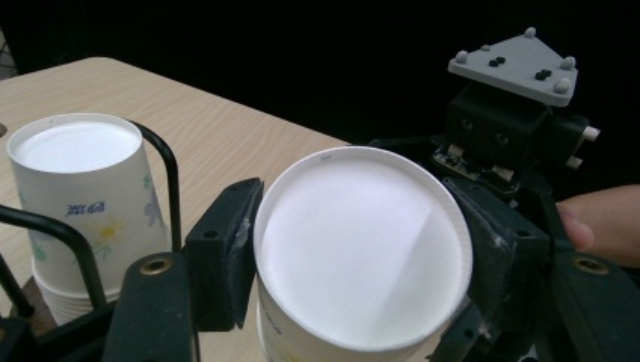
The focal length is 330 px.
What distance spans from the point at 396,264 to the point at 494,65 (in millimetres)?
126

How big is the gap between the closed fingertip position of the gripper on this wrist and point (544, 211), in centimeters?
10.6

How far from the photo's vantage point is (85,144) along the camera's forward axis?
6.25 inches

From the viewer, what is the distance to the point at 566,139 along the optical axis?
15.6cm

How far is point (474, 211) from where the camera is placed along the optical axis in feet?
0.274

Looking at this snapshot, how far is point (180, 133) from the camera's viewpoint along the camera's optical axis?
425 mm

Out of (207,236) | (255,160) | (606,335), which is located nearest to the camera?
(606,335)

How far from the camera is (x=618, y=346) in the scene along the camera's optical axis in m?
0.047

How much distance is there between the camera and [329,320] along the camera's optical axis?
73 millimetres

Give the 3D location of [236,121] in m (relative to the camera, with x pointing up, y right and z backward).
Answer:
(0.089, -0.125, -0.485)

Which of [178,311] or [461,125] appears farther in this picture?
[461,125]

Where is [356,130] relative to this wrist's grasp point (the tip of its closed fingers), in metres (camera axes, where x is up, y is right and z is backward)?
(0.151, 0.094, -0.811)

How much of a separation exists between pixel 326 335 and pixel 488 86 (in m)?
0.151

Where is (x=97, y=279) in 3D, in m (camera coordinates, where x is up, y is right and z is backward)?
(-0.047, -0.106, -0.155)

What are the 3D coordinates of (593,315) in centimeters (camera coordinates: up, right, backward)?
(-2.2, 4.4, -5.2)

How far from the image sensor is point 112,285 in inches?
7.18

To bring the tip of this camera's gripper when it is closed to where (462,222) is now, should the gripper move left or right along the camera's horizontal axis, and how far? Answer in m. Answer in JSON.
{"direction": "right", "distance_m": 0.026}

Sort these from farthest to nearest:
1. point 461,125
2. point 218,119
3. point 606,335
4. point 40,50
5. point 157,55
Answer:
point 40,50 > point 157,55 > point 218,119 > point 461,125 > point 606,335

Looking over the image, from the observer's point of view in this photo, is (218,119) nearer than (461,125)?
No

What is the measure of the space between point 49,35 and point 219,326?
1534 millimetres

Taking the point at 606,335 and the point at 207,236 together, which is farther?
the point at 207,236

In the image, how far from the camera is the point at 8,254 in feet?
0.817

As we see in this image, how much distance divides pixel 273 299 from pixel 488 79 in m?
0.140

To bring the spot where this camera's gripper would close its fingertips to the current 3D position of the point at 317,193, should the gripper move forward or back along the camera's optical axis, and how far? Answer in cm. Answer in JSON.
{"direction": "back", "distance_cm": 2.6}

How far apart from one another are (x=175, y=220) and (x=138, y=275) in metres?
0.167

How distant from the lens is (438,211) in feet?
0.283
